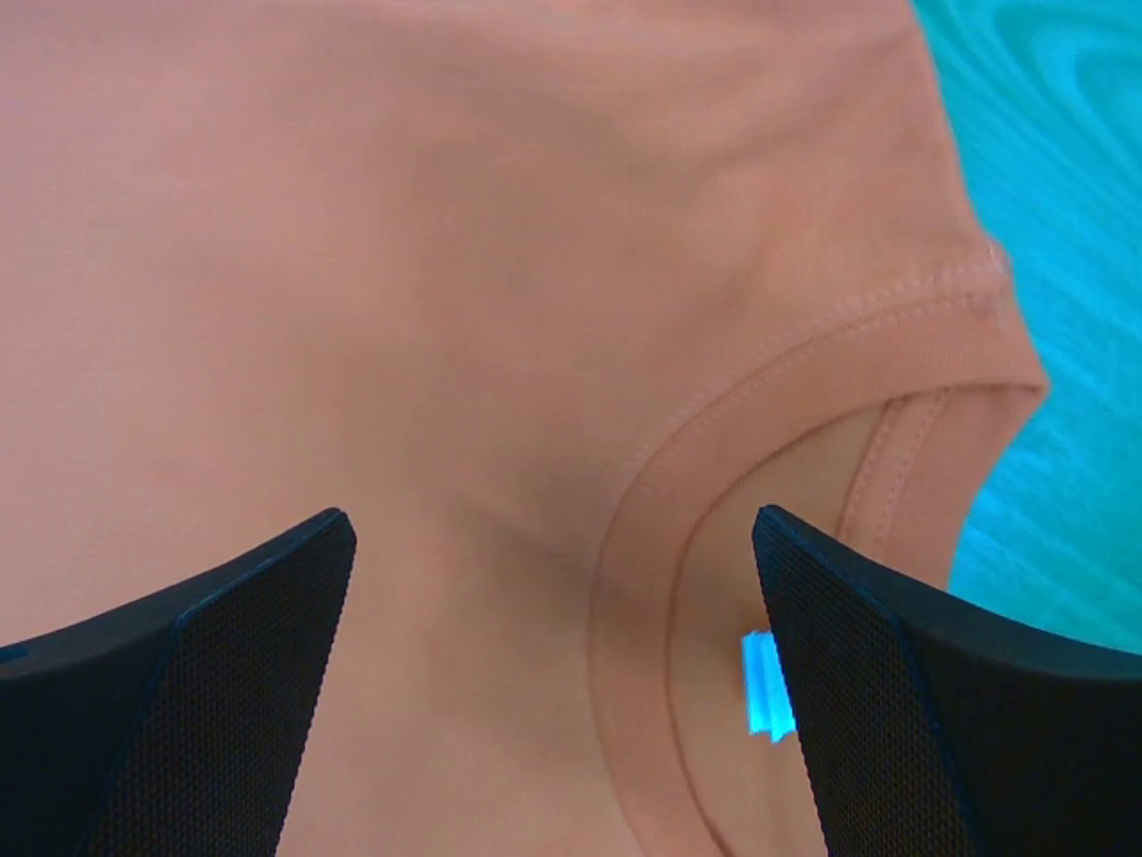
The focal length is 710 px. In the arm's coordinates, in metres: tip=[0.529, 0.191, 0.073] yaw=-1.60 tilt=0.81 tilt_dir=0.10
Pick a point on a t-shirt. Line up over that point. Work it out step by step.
T-shirt: pixel (548, 259)
Spot straight below the gripper: (577, 492)
Offset right in the picture ≈ -0.007 m
Offset up in the picture ≈ 0.063 m
Picture right, in the arm's axes = (cos(yaw), sin(yaw)) = (cos(-1.60), sin(-1.60)) = (-0.029, -1.000)
Picture up, in the arm's axes = (-sin(yaw), cos(yaw)) = (1.000, -0.029)
Move = offset right * picture right + offset up * picture up = -0.007 * (-0.029, -1.000) + 0.063 * (1.000, -0.029) = (0.063, 0.005) m
Goal = tip + move = (0.529, 0.191) + (0.063, 0.005) = (0.592, 0.196) m
Length of the move = sqrt(0.063^2 + 0.005^2) = 0.063 m
Lined up before moving (within 0.02 m)? 0.063 >= 0.02, so no
